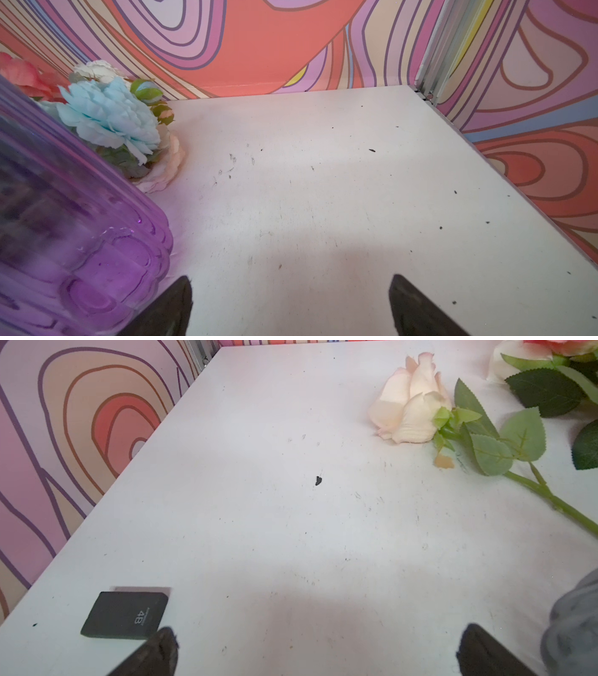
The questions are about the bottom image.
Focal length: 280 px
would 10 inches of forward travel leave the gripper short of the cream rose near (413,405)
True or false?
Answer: false
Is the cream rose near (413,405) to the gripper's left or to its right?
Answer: right
